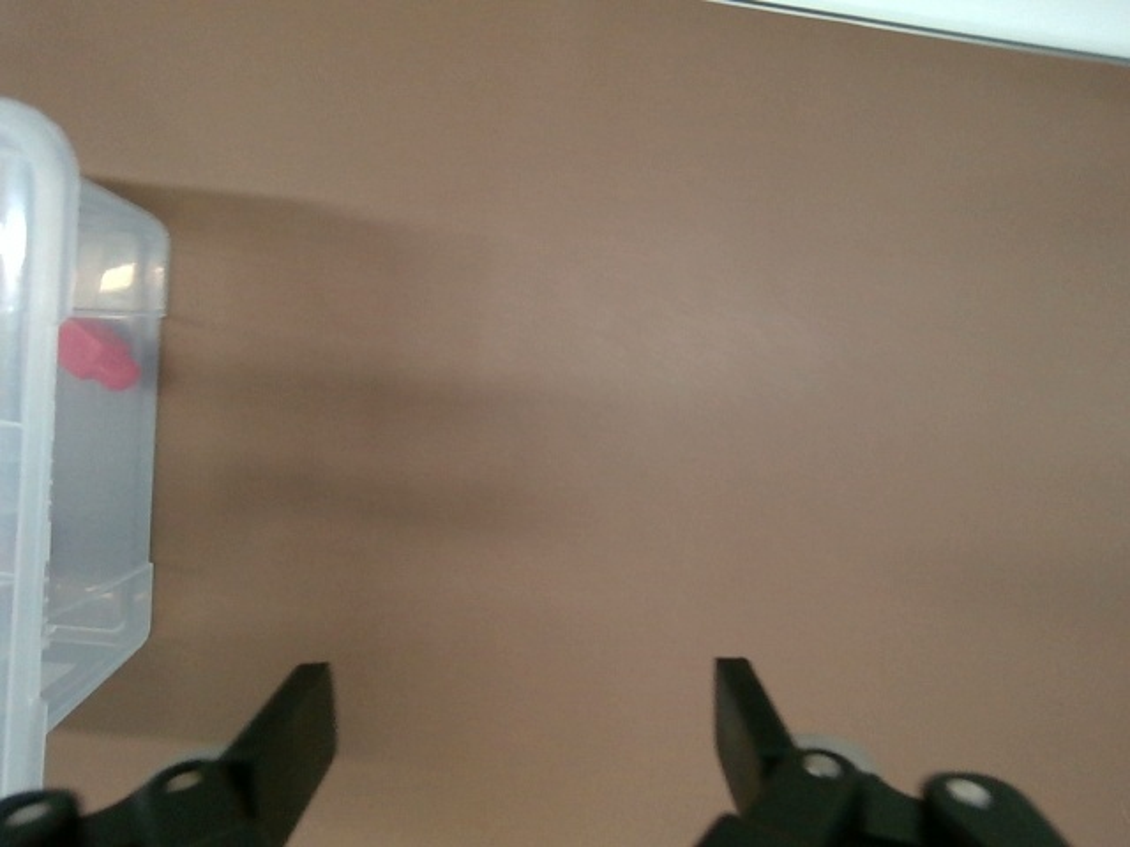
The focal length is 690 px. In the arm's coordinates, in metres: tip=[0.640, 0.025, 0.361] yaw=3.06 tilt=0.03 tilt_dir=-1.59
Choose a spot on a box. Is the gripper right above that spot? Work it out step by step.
Box: pixel (76, 472)
Going straight down, the gripper lands at: (552, 465)
Gap right in the picture ≈ -0.328 m
Gap up in the picture ≈ 0.007 m
Picture right, in the arm's axes = (cos(yaw), sin(yaw)) = (cos(3.06), sin(3.06)) = (-0.997, 0.082)
Picture up, in the arm's axes = (-sin(yaw), cos(yaw)) = (-0.082, -0.997)
Move = gap right × picture right + gap up × picture up = -0.328 × (-0.997, 0.082) + 0.007 × (-0.082, -0.997) = (0.326, -0.034) m
New position = tip + move = (0.640, 0.025) + (0.326, -0.034) = (0.966, -0.009) m
Length of the move = √(0.326² + (-0.034)²) = 0.328 m
Lined up (within 0.02 m)? 0.328 ≥ 0.02, so no
